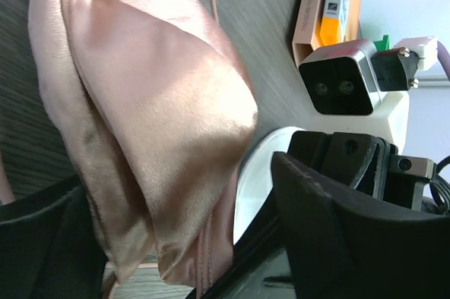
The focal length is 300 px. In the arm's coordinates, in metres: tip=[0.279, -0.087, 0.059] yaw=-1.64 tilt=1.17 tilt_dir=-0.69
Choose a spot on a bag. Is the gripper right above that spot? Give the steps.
Bag: pixel (147, 91)
Where the gripper would land: (136, 149)
Error right in the image ≈ -0.050 m (as if seen from straight overhead; perspective puts the point's pixel right of the landing spot)
Error up in the image ≈ 0.030 m
Image right, in the arm's axes = (cos(yaw), sin(yaw)) = (cos(-1.64), sin(-1.64)) = (-0.069, -0.998)
Image up, in the arm's axes = (-sin(yaw), cos(yaw)) = (0.998, -0.069)
Move = error right × image right + error up × image up = -0.050 × (-0.069, -0.998) + 0.030 × (0.998, -0.069) = (0.033, 0.048) m
Target = tip + move = (0.279, -0.087) + (0.033, 0.048) = (0.312, -0.039) m
Length of the move = √(0.033² + 0.048²) = 0.058 m
Lined up (within 0.02 m)? 0.058 ≥ 0.02, so no
